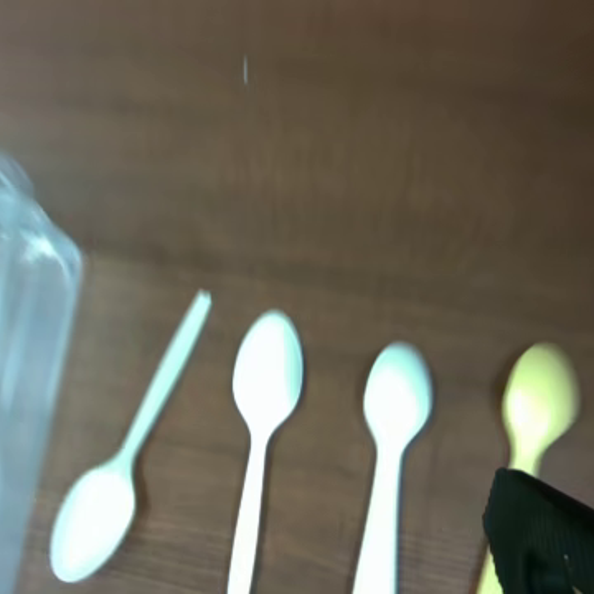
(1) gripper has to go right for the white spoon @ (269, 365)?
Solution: yes
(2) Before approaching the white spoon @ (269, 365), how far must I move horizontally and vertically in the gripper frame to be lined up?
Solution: 23 mm to the right, then 88 mm down
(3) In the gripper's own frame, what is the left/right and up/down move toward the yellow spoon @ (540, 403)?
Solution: 161 mm to the right, then 93 mm down
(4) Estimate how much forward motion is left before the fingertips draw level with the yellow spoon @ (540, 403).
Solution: around 156 mm
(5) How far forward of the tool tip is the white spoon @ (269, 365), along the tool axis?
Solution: around 183 mm
